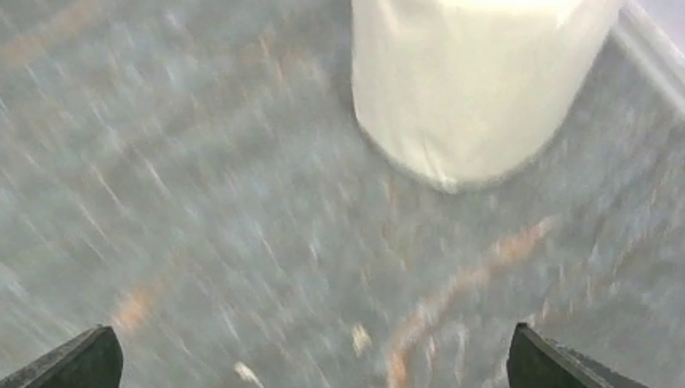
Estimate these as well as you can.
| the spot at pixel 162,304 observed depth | 28.6 cm |
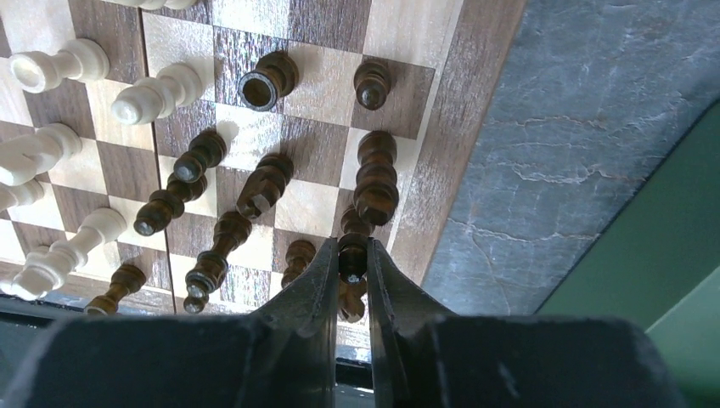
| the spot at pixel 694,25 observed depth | 15.3 cm |
